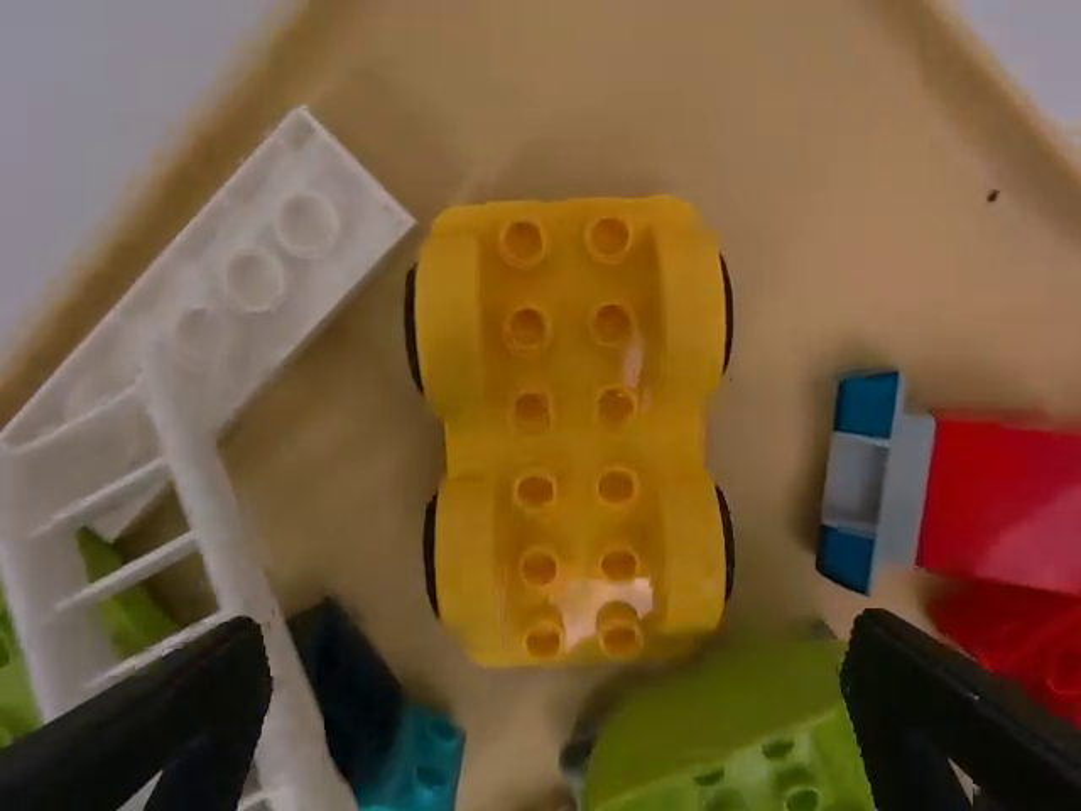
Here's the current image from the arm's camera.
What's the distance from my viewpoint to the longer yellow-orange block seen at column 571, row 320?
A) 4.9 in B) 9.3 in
A
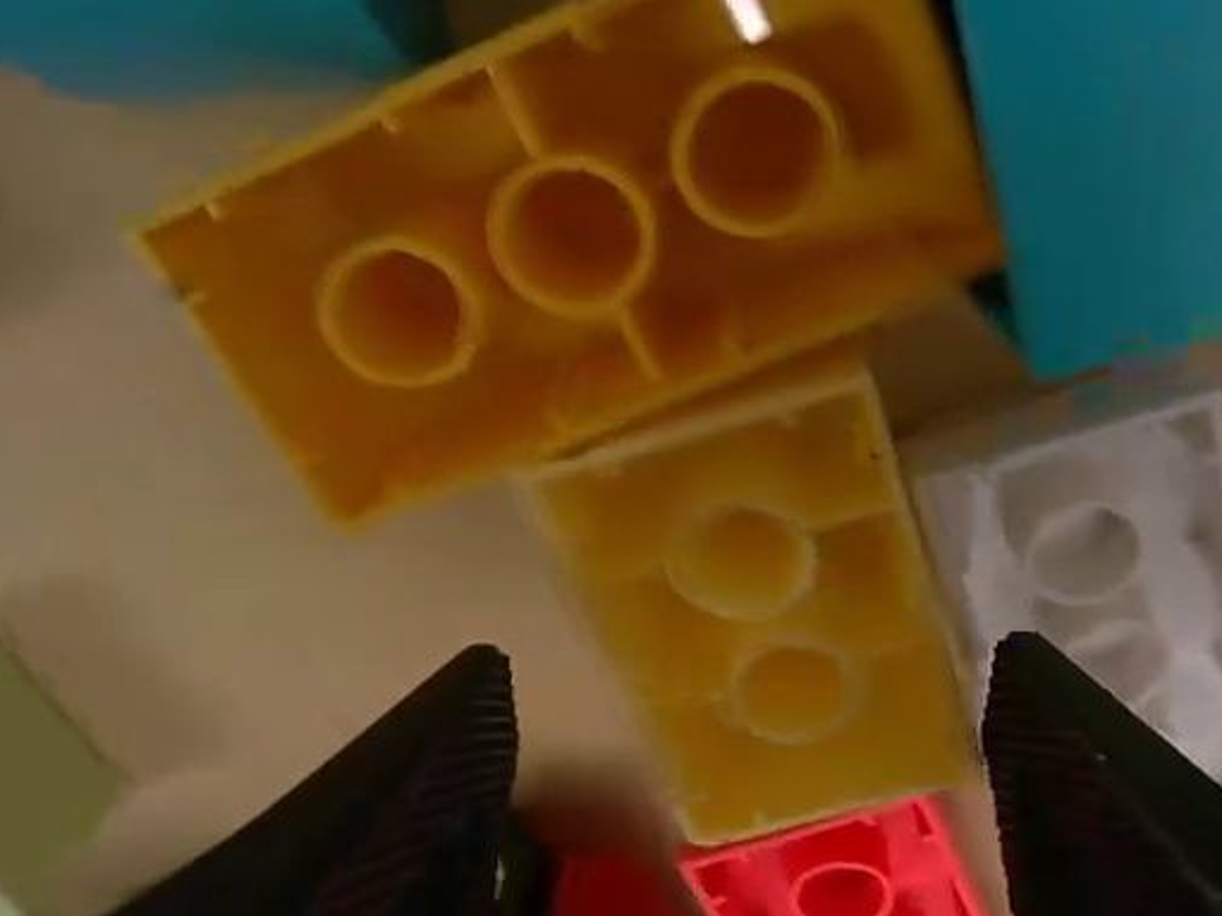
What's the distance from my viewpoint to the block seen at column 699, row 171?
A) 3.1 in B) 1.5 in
A
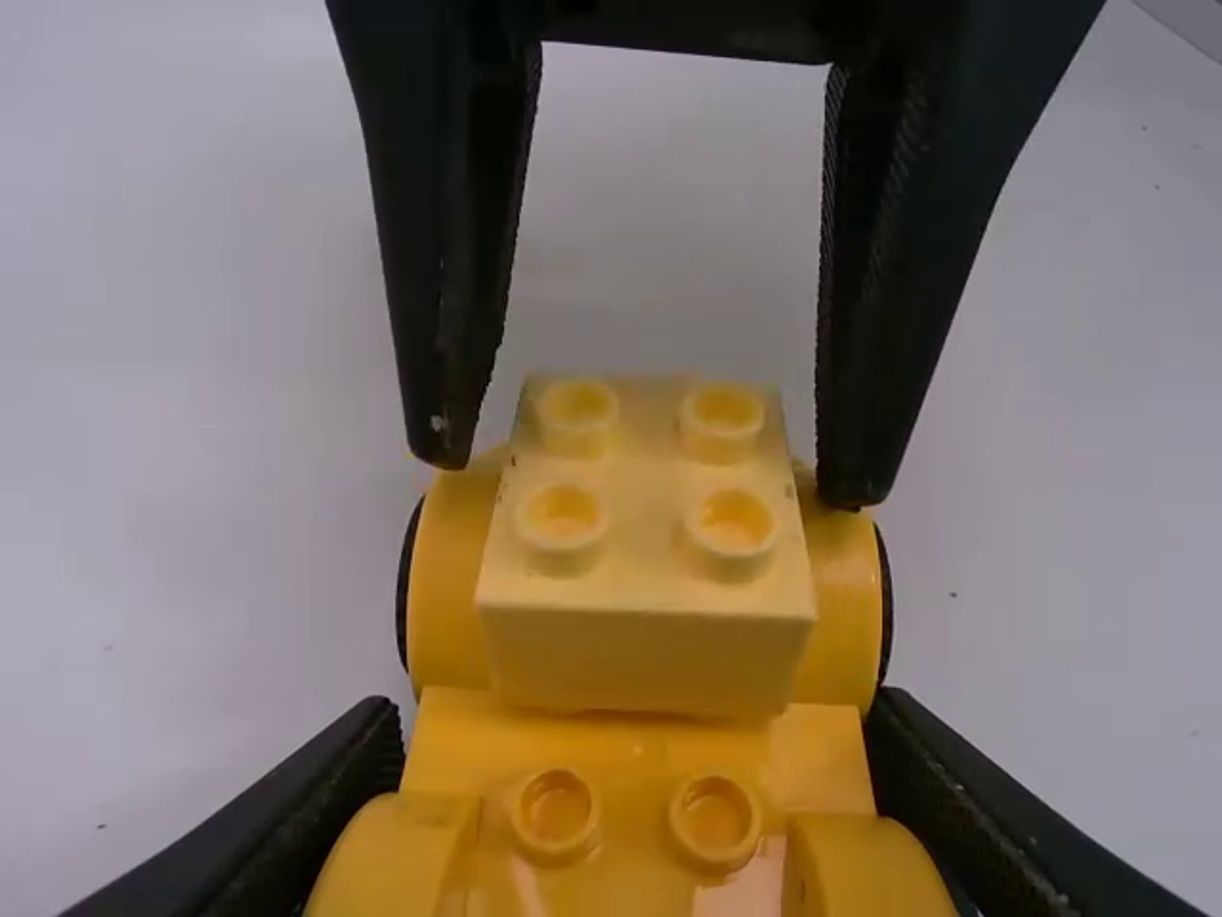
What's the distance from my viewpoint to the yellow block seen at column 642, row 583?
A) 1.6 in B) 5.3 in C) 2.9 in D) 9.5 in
C
